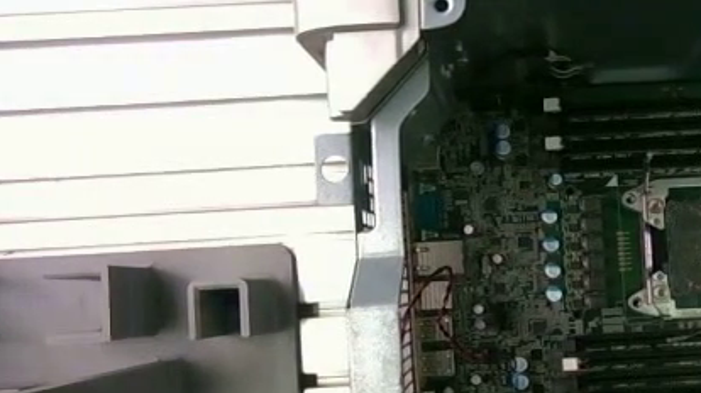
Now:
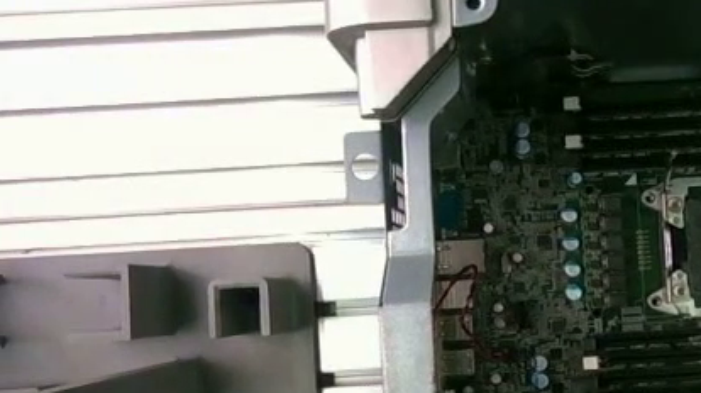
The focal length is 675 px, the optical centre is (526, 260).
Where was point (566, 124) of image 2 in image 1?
[546, 125]
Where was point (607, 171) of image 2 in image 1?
[587, 173]
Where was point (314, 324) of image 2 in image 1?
[295, 325]
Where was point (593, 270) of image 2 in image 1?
[574, 271]
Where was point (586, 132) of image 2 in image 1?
[567, 134]
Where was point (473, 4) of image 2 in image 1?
[441, 6]
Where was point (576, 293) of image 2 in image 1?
[557, 295]
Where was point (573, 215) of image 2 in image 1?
[553, 217]
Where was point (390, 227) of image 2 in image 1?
[360, 229]
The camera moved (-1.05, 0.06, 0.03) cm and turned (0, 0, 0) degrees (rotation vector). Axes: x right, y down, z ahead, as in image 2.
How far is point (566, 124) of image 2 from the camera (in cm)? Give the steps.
In image 1: (546, 125)
Lens distortion: small
Without the rotation = (546, 125) rotated by (0, 0, 0) degrees = (546, 125)
Disparity in x = 546 - 566 = -20 px
Pixels from centre = 546 - 526 = 20 px
Depth = (focal length · move right - pixels from centre · move ahead) / disparity = (675 · (-1.05) - 20 · 0.03) / (-20) = (-708.75 - 0.6) / (-20) = -709.35 / (-20) = 35.5 cm
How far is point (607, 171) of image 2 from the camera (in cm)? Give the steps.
In image 1: (587, 173)
Lens distortion: small
Without the rotation = (587, 173) rotated by (0, 0, 0) degrees = (587, 173)
Disparity in x = 587 - 607 = -20 px
Pixels from centre = 587 - 526 = 61 px
Depth = (focal length · move right - pixels from centre · move ahead) / disparity = (675 · (-1.05) - 61 · 0.03) / (-20) = (-708.75 - 1.83) / (-20) = -710.58 / (-20) = 35.5 cm
